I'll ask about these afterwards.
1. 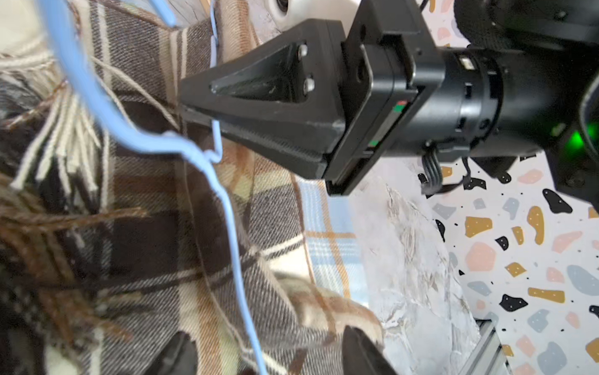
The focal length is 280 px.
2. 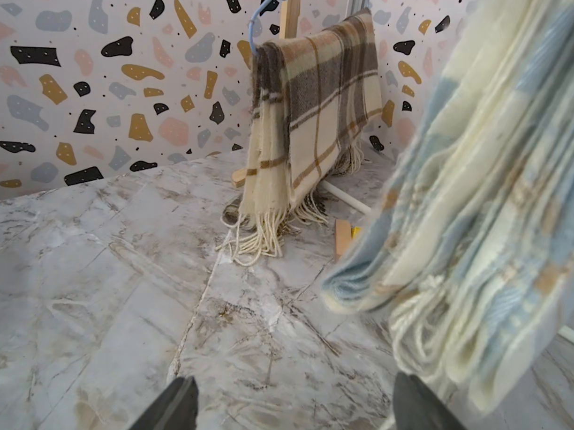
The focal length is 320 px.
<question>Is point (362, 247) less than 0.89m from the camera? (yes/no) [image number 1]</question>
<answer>yes</answer>
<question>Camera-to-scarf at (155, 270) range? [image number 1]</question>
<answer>0.178m</answer>
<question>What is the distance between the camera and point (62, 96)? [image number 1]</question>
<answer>0.155m</answer>
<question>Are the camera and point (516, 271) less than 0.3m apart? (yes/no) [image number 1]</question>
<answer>no</answer>
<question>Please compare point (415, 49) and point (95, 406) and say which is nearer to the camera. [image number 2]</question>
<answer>point (95, 406)</answer>
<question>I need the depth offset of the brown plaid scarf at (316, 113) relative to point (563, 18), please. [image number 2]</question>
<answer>0.278m</answer>
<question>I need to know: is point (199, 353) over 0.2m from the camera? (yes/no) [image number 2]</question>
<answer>yes</answer>
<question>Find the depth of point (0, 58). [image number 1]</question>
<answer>0.144m</answer>
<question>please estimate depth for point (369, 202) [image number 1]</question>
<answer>0.456m</answer>
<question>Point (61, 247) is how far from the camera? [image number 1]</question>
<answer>0.137m</answer>
